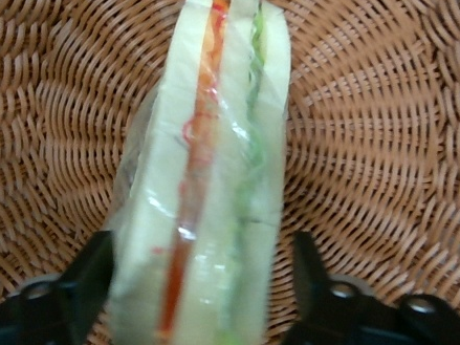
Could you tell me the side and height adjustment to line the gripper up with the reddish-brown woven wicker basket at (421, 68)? Right 10.5 cm, then up 6.8 cm
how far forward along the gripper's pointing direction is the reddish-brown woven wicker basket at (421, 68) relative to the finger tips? 4.9 cm
